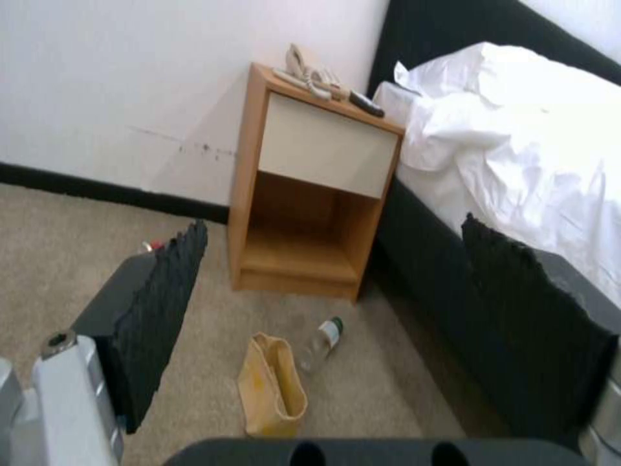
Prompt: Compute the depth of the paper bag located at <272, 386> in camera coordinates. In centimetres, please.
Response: 64.2

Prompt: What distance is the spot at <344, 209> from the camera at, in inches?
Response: 44.7

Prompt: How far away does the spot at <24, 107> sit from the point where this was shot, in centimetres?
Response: 87.9

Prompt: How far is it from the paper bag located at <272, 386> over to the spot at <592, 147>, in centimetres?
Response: 65.5

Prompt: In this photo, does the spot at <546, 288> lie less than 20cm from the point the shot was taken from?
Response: yes

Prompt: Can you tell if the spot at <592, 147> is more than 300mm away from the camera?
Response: yes

